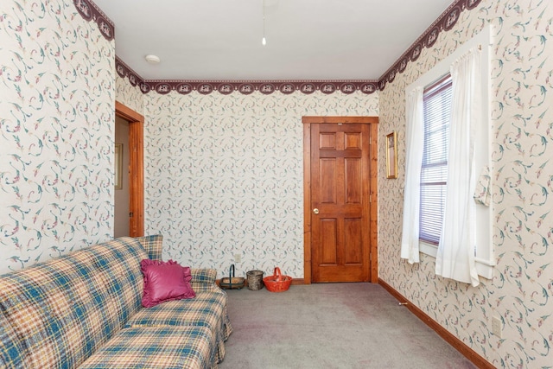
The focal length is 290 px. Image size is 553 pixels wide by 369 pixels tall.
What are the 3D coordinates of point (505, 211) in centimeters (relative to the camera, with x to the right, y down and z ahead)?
(141, 17, 181)

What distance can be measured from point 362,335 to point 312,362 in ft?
2.01

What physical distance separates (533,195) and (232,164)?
3023 mm

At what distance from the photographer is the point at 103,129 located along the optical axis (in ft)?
7.72

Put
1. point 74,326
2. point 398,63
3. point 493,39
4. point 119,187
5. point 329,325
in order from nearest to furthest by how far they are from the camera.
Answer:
point 74,326
point 493,39
point 329,325
point 398,63
point 119,187

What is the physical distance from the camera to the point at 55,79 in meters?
1.85

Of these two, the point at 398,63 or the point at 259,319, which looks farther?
the point at 398,63

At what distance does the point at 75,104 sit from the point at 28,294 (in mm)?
1315

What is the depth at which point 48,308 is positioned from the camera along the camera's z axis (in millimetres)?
1330

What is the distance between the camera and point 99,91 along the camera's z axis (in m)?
2.30

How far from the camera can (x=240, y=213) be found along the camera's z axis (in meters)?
3.86

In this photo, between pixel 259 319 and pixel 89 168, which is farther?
pixel 259 319

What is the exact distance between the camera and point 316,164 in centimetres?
389

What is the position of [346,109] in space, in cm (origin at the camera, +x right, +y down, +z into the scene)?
(94, -101, 392)

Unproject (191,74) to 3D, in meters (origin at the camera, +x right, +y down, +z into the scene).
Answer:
(-1.06, -1.36, 3.63)

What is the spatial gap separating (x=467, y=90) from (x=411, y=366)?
1.98 metres

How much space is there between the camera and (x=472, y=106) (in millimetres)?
2006

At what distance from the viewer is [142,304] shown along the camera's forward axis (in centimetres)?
205

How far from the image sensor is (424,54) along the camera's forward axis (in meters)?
2.74

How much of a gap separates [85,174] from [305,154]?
2.51 meters

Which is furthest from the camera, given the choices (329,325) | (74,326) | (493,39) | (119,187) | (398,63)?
(119,187)

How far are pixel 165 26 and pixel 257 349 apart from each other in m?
2.78
